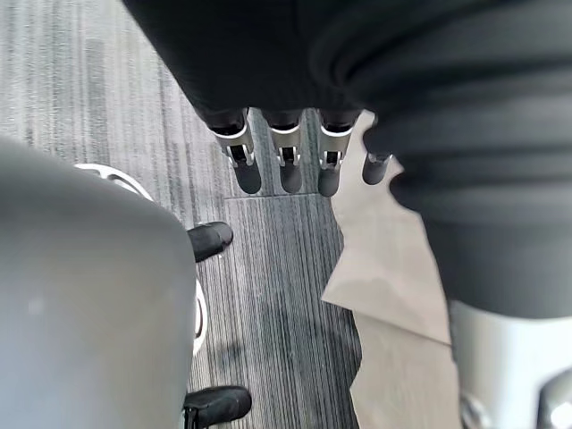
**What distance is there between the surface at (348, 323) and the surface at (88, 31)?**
87.9 cm

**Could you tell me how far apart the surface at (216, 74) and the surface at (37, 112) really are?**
67.0 cm

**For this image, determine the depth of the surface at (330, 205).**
70.0 cm

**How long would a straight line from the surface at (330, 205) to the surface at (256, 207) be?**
19.2 cm

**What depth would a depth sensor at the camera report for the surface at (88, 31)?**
56.2 cm

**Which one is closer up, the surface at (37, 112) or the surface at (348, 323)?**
the surface at (37, 112)

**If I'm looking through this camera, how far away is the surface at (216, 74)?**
7.6 cm

